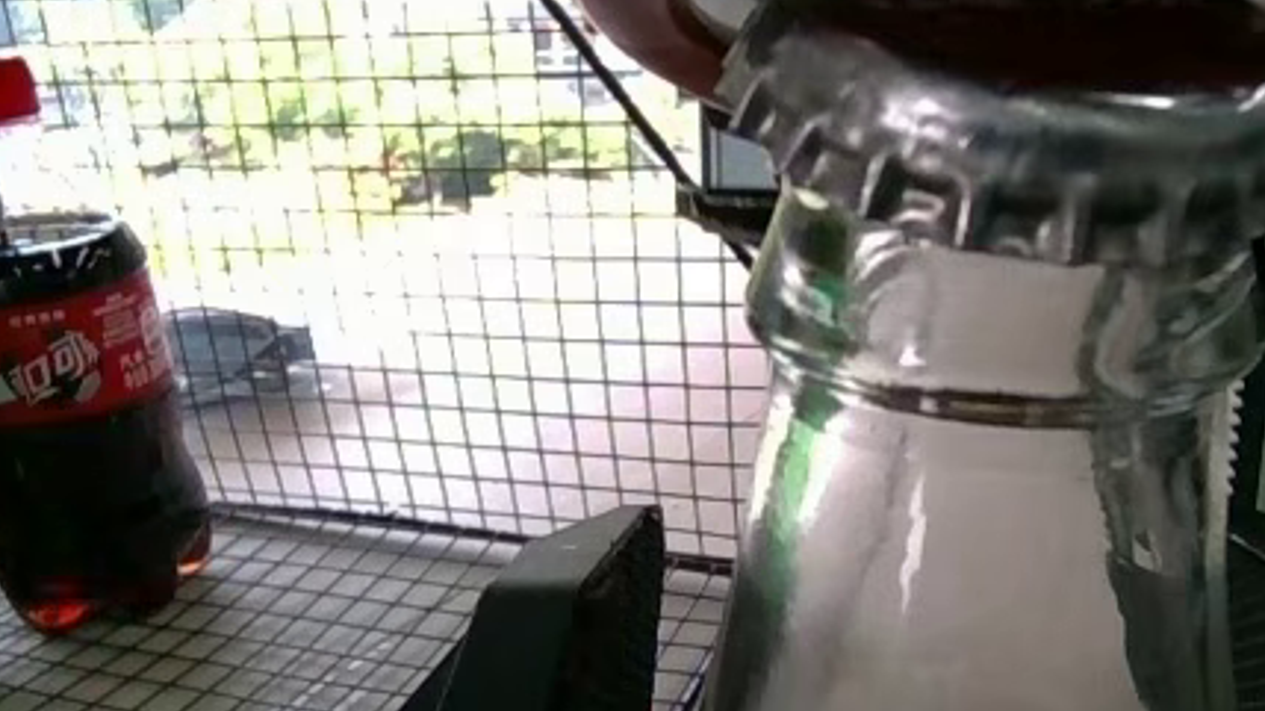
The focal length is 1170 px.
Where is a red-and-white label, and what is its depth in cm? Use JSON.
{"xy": [78, 355], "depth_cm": 31.1}
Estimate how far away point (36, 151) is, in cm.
30.6
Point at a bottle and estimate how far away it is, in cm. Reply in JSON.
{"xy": [25, 281], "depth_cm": 30.0}
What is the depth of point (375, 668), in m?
0.32
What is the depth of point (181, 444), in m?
0.35
